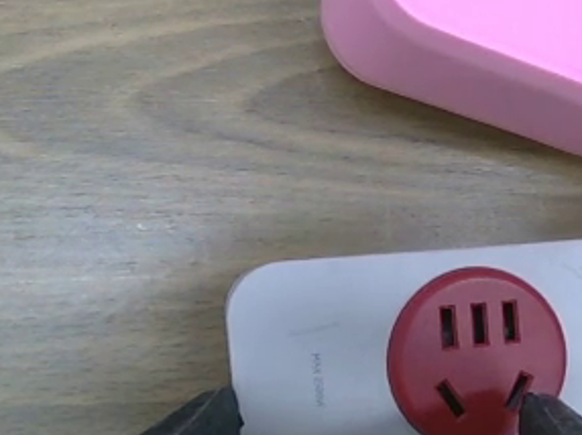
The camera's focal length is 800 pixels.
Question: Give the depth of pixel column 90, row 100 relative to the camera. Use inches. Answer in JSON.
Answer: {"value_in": 7.1}

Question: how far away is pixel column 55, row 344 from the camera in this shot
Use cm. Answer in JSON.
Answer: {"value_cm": 17.6}

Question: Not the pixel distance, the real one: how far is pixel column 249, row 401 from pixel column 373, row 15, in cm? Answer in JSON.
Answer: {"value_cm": 7.2}

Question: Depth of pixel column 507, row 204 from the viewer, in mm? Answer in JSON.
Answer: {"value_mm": 185}

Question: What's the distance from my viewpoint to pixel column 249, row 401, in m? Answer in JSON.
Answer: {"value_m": 0.148}

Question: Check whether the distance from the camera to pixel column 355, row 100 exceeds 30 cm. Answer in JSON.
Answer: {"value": false}

